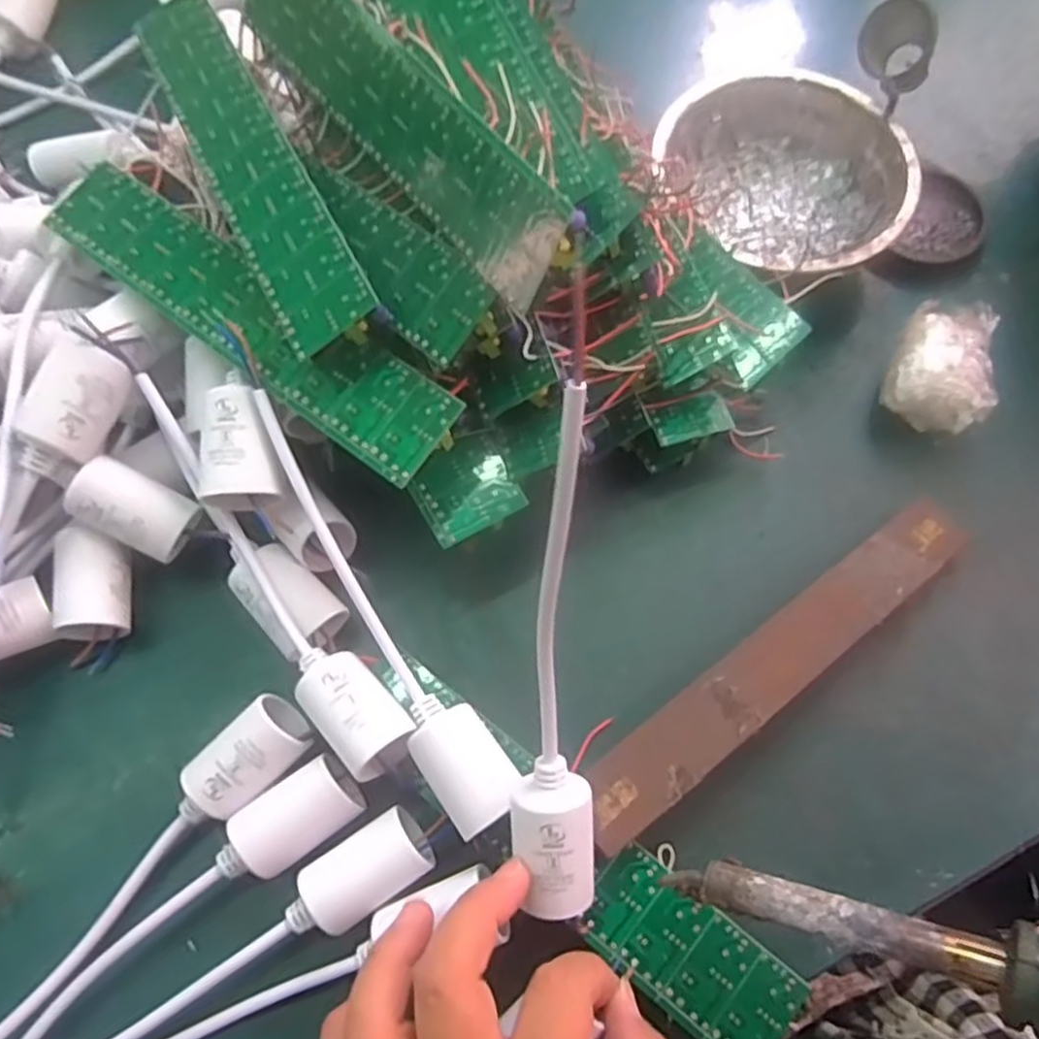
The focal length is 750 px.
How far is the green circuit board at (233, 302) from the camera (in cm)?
29.1
